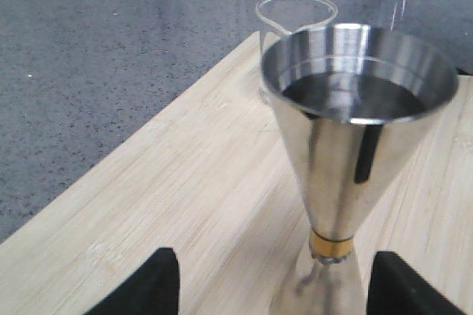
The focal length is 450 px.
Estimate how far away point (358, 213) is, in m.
0.128
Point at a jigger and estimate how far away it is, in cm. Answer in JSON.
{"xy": [359, 91], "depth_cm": 12.9}
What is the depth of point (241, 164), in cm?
25.7
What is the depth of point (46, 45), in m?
0.399
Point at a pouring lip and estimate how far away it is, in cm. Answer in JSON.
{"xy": [341, 25], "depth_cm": 13.1}
